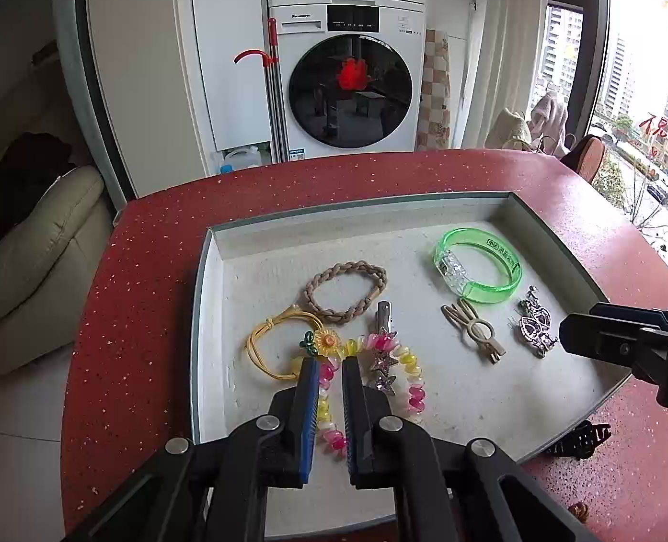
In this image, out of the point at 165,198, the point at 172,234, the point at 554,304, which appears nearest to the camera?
the point at 554,304

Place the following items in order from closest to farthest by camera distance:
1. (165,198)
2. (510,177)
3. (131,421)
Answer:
1. (131,421)
2. (165,198)
3. (510,177)

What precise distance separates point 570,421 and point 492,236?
16.5cm

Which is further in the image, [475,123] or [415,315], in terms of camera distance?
[475,123]

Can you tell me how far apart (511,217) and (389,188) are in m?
0.136

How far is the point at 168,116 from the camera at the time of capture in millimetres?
653

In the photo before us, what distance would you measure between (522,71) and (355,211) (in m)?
1.095

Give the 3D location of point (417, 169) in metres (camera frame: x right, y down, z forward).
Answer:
(0.107, -0.131, 0.355)

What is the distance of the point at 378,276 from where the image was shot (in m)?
0.212

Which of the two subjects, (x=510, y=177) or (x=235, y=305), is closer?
(x=235, y=305)

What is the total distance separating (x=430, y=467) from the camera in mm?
58

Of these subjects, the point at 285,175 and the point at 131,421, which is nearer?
the point at 131,421

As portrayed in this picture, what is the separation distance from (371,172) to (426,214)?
12.3 centimetres

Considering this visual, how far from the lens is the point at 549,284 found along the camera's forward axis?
0.210 metres

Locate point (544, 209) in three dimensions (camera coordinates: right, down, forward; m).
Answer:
(0.268, -0.083, 0.304)

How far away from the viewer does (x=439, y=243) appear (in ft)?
0.735

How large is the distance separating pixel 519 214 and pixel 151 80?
87.3 centimetres

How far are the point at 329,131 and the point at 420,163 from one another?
2.801 feet

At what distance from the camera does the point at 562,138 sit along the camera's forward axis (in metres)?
0.666

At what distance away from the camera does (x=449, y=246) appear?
24.1 centimetres

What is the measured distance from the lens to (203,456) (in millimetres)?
65

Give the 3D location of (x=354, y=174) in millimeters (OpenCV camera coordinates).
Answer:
(25, -116, 343)

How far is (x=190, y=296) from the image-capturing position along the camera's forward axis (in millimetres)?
218
